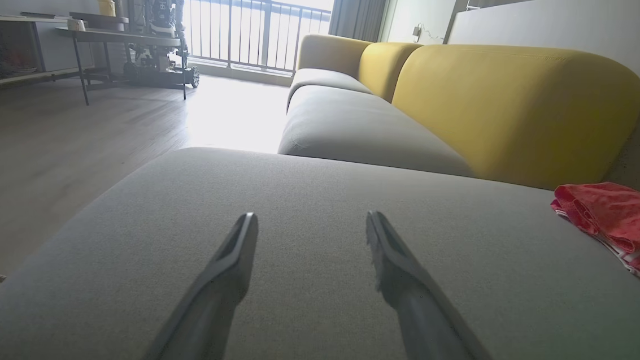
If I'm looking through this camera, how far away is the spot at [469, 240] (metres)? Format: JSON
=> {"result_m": 0.36}
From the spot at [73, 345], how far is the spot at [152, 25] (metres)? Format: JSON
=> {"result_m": 3.19}
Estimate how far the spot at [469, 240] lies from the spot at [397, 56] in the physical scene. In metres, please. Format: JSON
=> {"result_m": 1.77}
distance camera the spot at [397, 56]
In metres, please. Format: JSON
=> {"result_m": 1.86}
